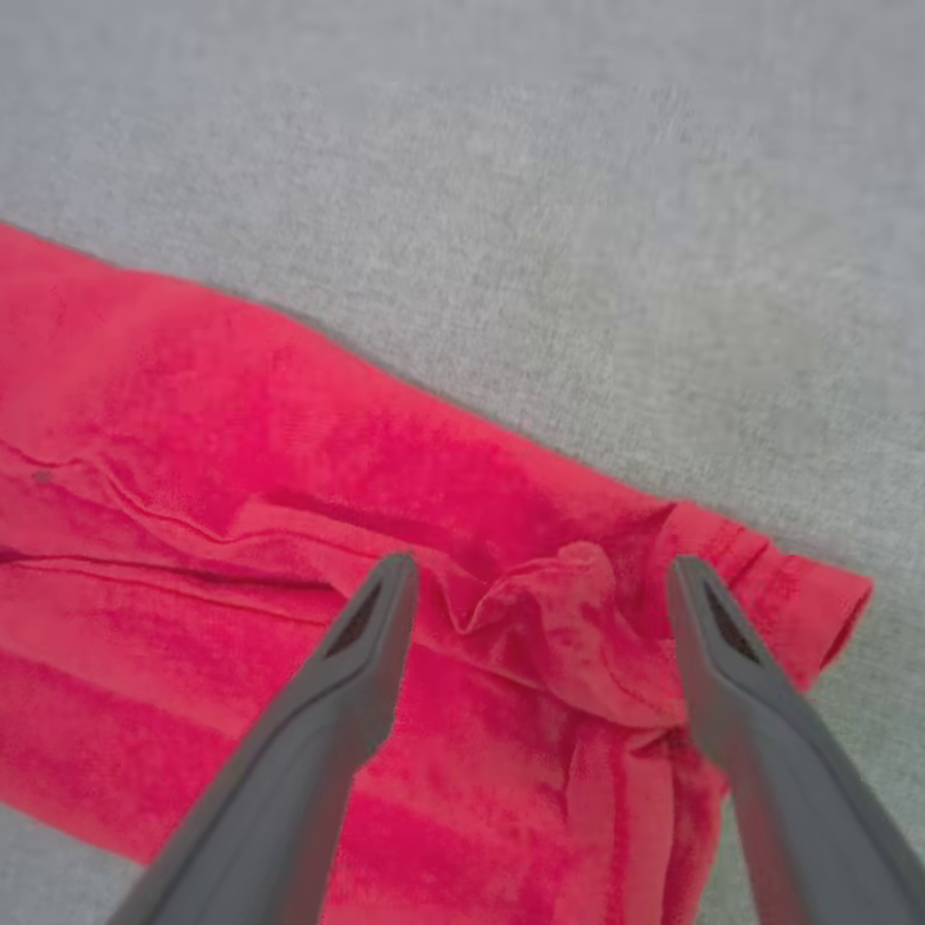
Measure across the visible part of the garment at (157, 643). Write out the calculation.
Real size ≈ 15.7 cm
Endpoints: (72, 832), (302, 327)
Size in pixels = √((302 − 72)² + (832 − 327)²) = 555 px
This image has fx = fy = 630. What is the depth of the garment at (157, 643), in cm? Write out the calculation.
Distance from the camera = focal length × real size ÷ size in pixels = 630 × 15.7 ÷ 555 = 17.8 cm
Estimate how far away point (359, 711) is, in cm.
8.1
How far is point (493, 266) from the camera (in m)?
0.200
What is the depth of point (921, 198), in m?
0.193
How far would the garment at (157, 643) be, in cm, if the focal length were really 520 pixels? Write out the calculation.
Distance from the camera = focal length × real size ÷ size in pixels = 520 × 15.7 ÷ 555 = 14.7 cm
